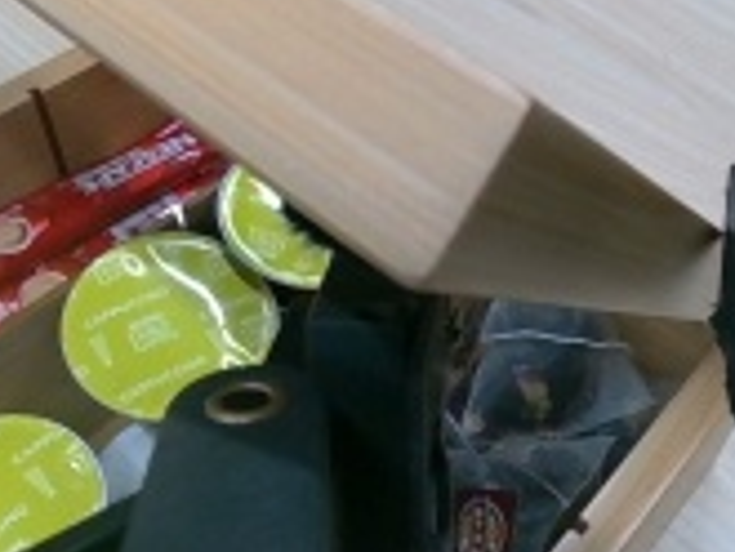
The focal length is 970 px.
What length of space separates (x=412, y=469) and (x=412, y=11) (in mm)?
405

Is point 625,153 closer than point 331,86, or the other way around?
point 331,86

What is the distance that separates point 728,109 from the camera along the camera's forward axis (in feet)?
1.349

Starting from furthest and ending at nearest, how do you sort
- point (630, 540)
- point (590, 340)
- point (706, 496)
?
point (706, 496) → point (590, 340) → point (630, 540)

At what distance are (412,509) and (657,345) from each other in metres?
0.207

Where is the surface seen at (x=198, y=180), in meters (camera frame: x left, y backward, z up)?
(0.053, -0.317, 0.031)

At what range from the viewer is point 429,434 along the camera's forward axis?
79mm

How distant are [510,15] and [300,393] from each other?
0.411 m

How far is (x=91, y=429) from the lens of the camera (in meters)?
0.291

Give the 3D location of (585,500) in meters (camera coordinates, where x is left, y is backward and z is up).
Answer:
(-0.053, -0.233, -0.054)

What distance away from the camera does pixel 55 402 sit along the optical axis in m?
0.282

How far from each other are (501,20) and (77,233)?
0.782 feet

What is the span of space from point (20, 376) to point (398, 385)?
0.217 m

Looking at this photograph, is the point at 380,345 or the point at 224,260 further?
the point at 224,260

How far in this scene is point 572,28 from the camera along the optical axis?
44.6 cm

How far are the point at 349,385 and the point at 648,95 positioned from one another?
1.238 feet

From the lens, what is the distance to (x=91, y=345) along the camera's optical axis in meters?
0.254

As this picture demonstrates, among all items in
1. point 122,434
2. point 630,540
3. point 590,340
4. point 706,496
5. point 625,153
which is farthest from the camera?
point 625,153

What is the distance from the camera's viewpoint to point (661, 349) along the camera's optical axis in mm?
266

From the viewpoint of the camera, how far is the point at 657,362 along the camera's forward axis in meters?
0.271

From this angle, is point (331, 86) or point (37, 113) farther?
point (37, 113)

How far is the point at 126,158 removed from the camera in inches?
12.42

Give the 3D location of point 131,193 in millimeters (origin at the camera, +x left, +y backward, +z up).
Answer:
(70, -306, 26)
